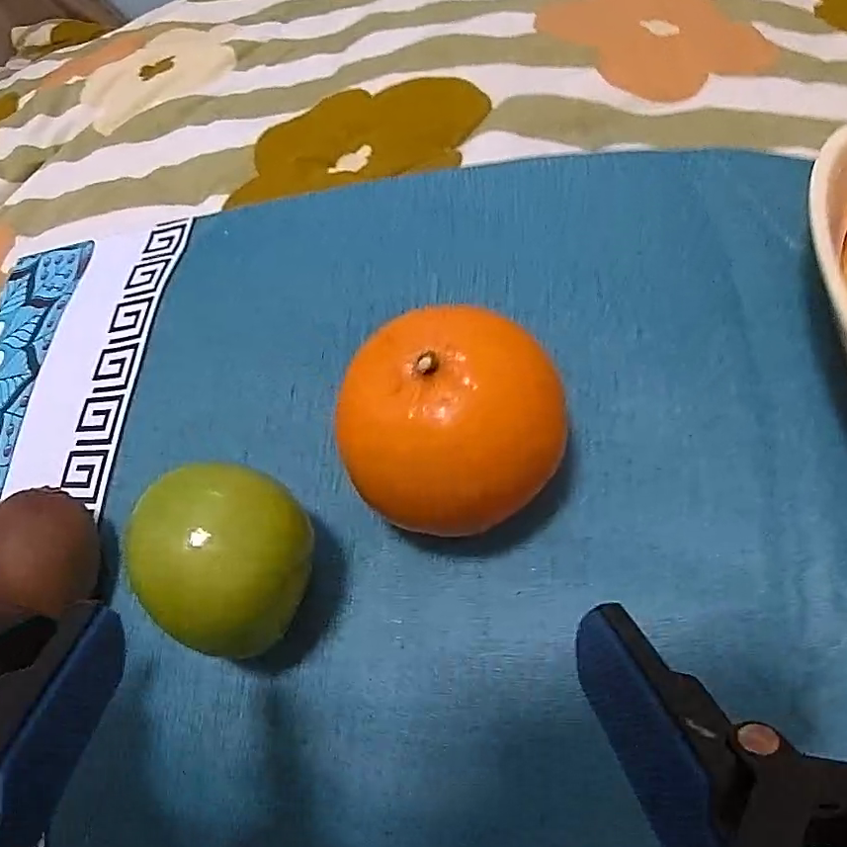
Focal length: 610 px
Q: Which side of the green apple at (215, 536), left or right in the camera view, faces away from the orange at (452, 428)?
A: left
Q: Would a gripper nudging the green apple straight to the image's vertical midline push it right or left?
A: right
